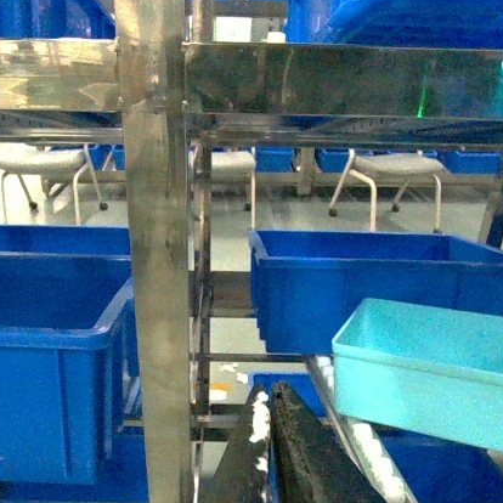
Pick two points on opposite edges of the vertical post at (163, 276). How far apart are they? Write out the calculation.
Physical span ≈ 3.6 cm
Edges: (133, 277), (188, 276)
Span in pixels = √((188 - 133)² + (277 - 276)²) = 55 px
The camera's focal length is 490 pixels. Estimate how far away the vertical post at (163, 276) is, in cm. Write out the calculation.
Distance = focal length × physical span / span in pixels = 490 × 3.6 / 55 = 32.1 cm
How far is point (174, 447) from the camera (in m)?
0.40
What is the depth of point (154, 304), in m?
0.33
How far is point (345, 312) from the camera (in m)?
0.85
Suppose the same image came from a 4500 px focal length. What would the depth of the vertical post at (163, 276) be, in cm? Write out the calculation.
Distance = focal length × physical span / span in pixels = 4500 × 3.6 / 55 = 294.5 cm
